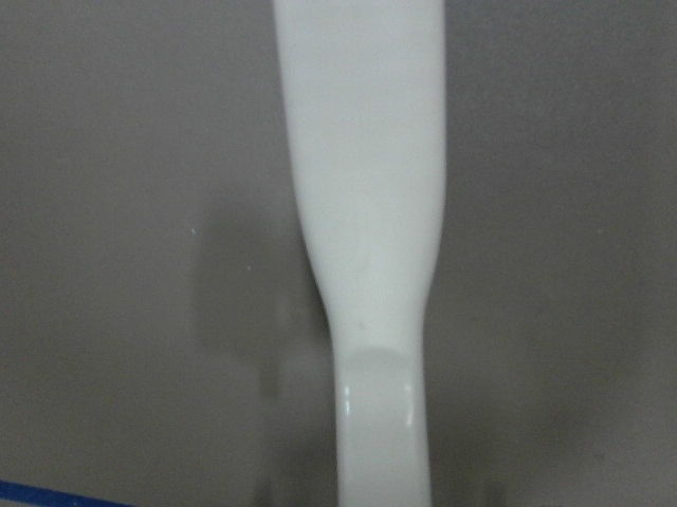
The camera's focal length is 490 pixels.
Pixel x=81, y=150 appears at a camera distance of 19 cm.
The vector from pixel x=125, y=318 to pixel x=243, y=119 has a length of 10 cm.
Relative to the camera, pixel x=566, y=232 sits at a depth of 17 cm.
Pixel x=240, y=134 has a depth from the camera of 18 cm.
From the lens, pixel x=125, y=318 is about 20 cm away.
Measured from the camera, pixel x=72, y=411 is 21 cm away.
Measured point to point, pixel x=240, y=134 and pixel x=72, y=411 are 14 cm apart.
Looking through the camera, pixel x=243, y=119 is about 18 cm away.
